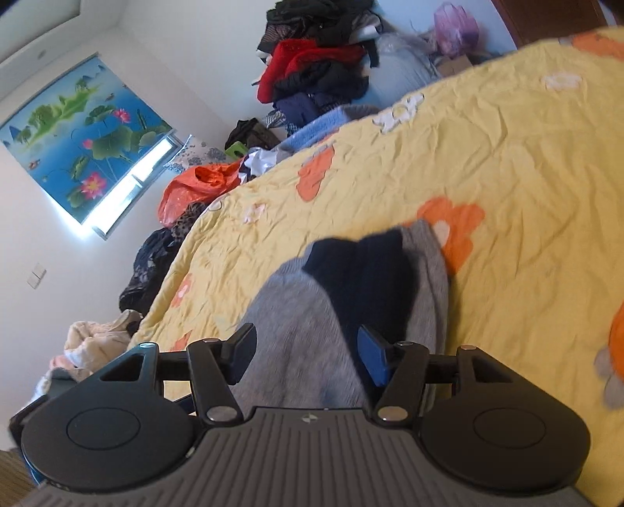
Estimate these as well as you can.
As seen in the photo, which lies farther from the camera: the spot at (367, 205) or the spot at (131, 308)?

spot at (131, 308)

Looking at this photo, is the spot at (293, 114) farther from the camera than the spot at (122, 200)? Yes or no?

No.

What's the range from the camera to the spot at (141, 220)? Report lengths in feet. Leave out the unit.

6.8

does the spot at (130, 160) sit further than 9.9 feet away from the lens
Yes or no?

No.

depth from camera for the spot at (151, 40)
Report lengths in feet. Leave out the unit.

6.5

Kindly provide the distance between the spot at (293, 114) and the spot at (122, 200). Report lengths in feet. Leave out the unit.

5.0

how far between the spot at (131, 308) and the spot at (151, 40)
Report lengths in feet. Leave out the unit.

9.2

